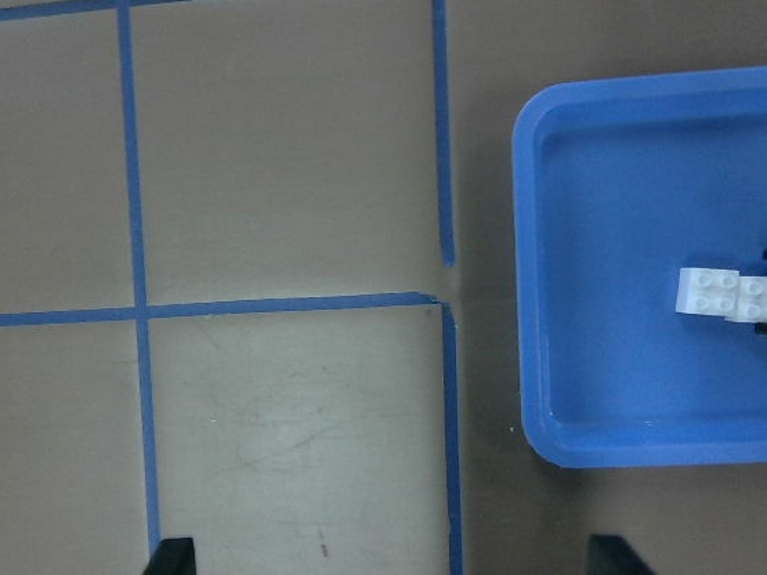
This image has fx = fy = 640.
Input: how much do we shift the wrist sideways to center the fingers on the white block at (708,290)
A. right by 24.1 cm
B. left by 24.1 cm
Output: A. right by 24.1 cm
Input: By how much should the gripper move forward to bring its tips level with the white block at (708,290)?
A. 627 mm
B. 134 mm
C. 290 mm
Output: C. 290 mm
